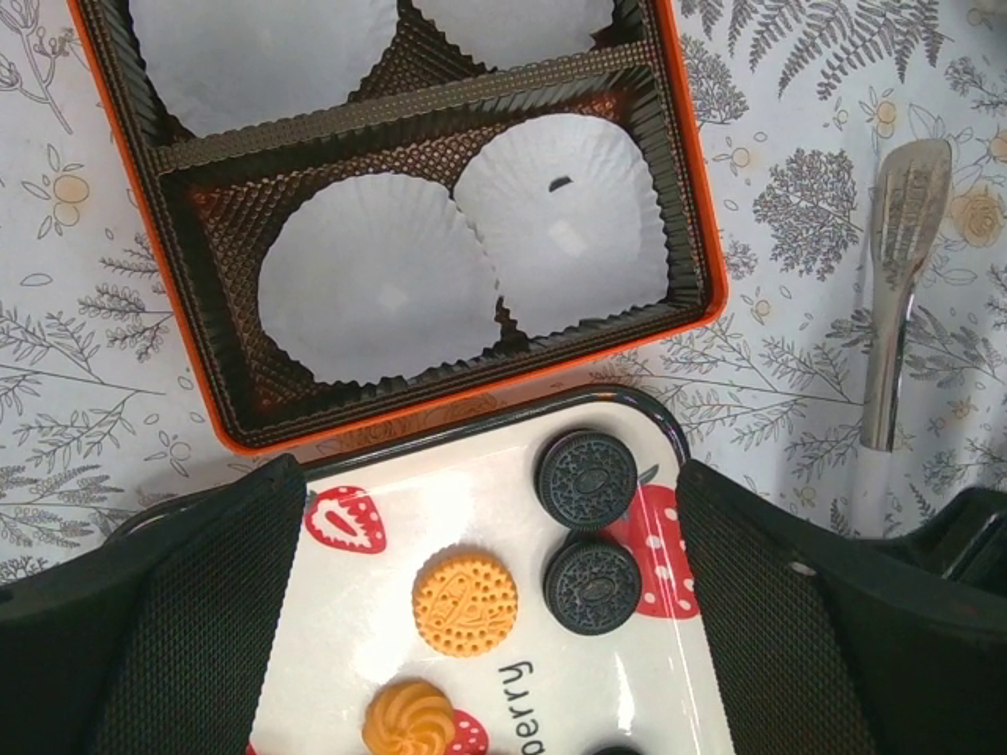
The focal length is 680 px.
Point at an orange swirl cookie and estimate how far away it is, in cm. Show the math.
Location: (408, 716)
Endpoints: (365, 718), (452, 718)
Span in the image = 452 − 365 = 87 px
Actual span ≈ 4.0 cm
Depth = focal length × actual span / span in the image = 680 × 4.0 / 87 = 31.3 cm
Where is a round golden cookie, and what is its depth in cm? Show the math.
Location: (468, 589)
Endpoints: (414, 605), (516, 605)
Span in the image = 516 − 414 = 102 px
Actual span ≈ 4.6 cm
Depth = focal length × actual span / span in the image = 680 × 4.6 / 102 = 30.7 cm
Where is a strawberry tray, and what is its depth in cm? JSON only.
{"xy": [565, 692], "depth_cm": 33.3}
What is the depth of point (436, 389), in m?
0.259
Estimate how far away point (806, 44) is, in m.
0.318
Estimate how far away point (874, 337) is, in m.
0.343
